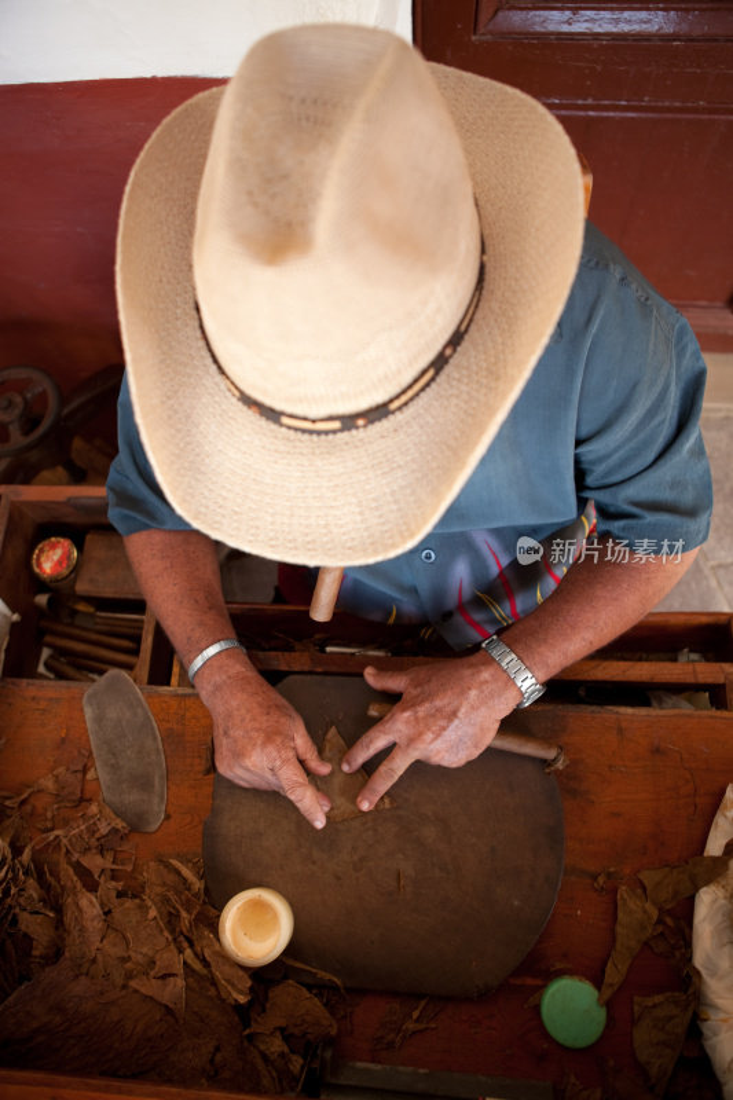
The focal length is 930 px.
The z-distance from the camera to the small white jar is seven hundred fifty-three millimetres.
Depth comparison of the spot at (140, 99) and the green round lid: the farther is the spot at (140, 99).
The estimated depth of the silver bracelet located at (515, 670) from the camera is seven hundred ninety-six millimetres.
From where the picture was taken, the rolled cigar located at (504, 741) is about seven hundred ninety-two millimetres away.
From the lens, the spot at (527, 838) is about seven hundred seventy-eight millimetres away.
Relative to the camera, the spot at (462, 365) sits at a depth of five hundred forty-four millimetres.
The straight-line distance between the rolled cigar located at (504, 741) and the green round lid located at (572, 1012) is two hundred fifteen millimetres.
